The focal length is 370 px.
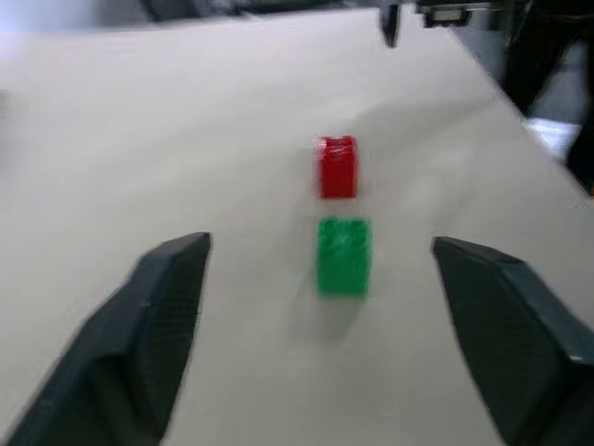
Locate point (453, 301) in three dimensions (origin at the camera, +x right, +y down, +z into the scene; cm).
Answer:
(4.0, 2.0, 9.2)

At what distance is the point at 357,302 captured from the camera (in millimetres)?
225

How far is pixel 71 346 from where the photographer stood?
2.40 inches

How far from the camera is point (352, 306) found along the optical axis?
22.3 centimetres

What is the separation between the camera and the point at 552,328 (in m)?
0.060

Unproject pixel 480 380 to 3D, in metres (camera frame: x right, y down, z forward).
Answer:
(0.040, 0.034, 0.078)

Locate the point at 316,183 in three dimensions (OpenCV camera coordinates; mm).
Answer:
(18, -37, 331)

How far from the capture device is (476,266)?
7.9 centimetres

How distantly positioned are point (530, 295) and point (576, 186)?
0.980ft

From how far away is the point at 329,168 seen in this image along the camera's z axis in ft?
0.972

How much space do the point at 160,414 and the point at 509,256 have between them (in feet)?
0.252

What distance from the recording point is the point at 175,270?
2.93 inches

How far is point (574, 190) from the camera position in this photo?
29.3 centimetres

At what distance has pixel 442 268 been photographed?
0.100 metres
